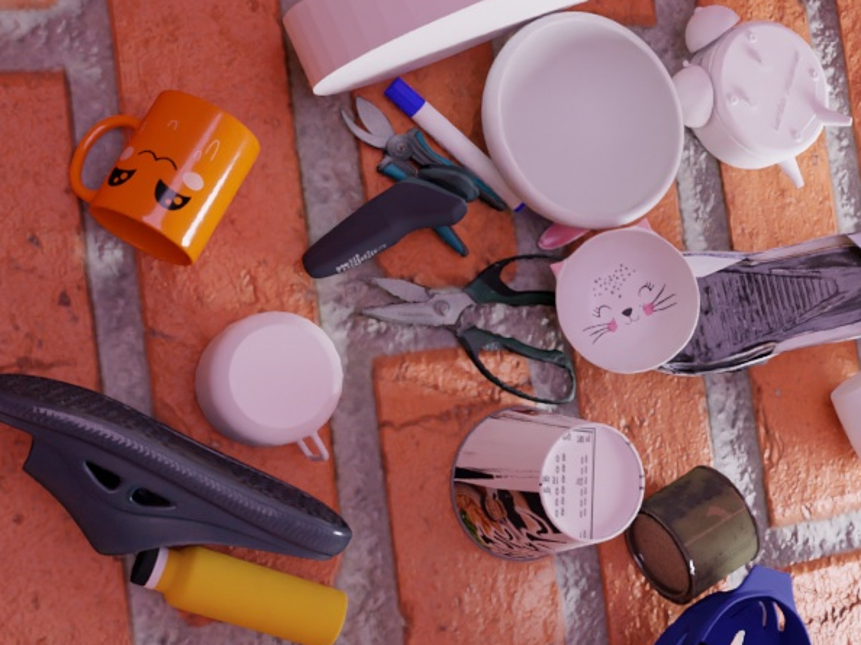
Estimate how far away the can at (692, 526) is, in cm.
107.8
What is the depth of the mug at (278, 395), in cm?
94.0
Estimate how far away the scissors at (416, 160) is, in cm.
104.4
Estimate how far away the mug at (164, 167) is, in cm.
92.2
